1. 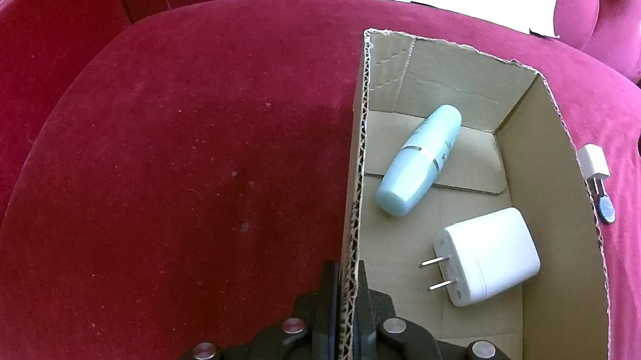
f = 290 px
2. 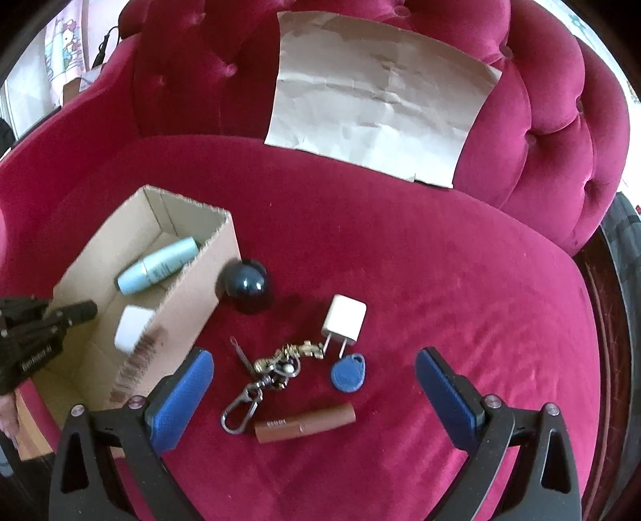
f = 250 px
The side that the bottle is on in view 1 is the right.
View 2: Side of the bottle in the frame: left.
